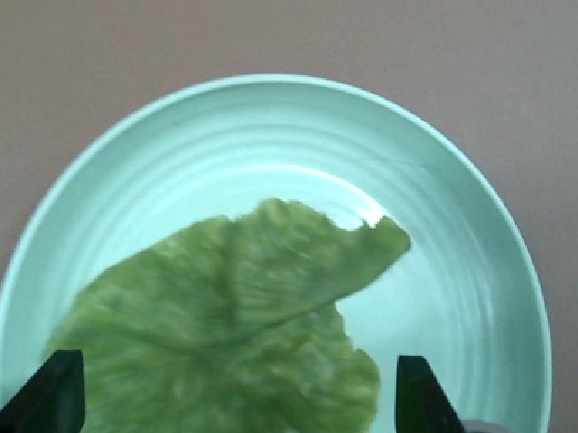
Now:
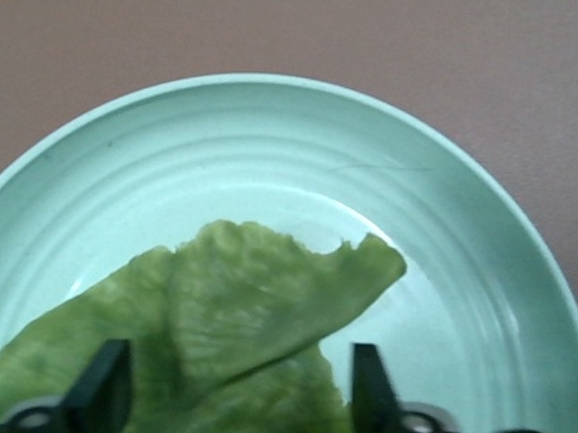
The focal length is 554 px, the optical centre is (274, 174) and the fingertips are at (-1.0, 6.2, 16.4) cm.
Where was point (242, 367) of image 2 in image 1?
[285, 315]
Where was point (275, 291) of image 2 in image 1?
[312, 257]
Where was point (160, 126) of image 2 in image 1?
[217, 112]
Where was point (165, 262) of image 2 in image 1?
[225, 229]
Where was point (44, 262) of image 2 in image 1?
[115, 219]
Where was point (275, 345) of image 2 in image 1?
[312, 300]
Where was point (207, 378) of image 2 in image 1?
[257, 321]
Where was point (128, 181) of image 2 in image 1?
[187, 156]
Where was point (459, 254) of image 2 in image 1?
[450, 237]
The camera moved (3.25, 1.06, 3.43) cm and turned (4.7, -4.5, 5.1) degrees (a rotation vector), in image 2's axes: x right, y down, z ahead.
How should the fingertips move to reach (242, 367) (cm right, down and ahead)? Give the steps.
Match in image 1: (285, 315)
Lens distortion: small
With the camera's turn undone = (285, 315) rotated by (-4.7, 4.5, -5.1) degrees = (344, 362)
Shift in x = 344 - 242 = 102 px
Pixels from centre = 344 - 274 = 70 px
Depth = (focal length * move right - pixels from centre * move ahead) / shift = (554 * 3.25 - 70 * 3.43) / 102 = (1800.5 - 240.1) / 102 = 1560.4 / 102 = 15.3 cm
Right of the camera = (x - centre x) * depth / focal length = (242 - 274) * 15.3 / 554 = -0.9 cm
Down from the camera = (y - centre y) * depth / focal length = (367 - 174) * 15.3 / 554 = 5.3 cm
Offset = (right, down, depth) - fingertips = (-0.9, 5.3, 15.3) - (-1.0, 6.2, 16.4) = (0.1, -0.9, -1.1) cm
If I closed now, would that point be between the fingertips? yes
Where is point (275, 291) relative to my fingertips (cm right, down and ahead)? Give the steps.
Match in image 1: (312, 257)
Lens distortion: small
With the camera's turn undone = (312, 257) rotated by (-4.7, 4.5, -5.1) degrees = (366, 299)
Shift in x = 366 - 275 = 91 px
Pixels from centre = 366 - 274 = 92 px
Depth = (focal length * move right - pixels from centre * move ahead) / shift = (554 * 3.25 - 92 * 3.43) / 91 = (1800.5 - 315.56) / 91 = 1484.94 / 91 = 16.3 cm
Right of the camera = (x - centre x) * depth / focal length = (275 - 274) * 16.3 / 554 = 0.0 cm
Down from the camera = (y - centre y) * depth / focal length = (291 - 174) * 16.3 / 554 = 3.4 cm
Offset = (right, down, depth) - fingertips = (0.0, 3.4, 16.3) - (-1.0, 6.2, 16.4) = (1.0, -2.8, -0.1) cm
If I closed now, would that point be between the fingertips? no
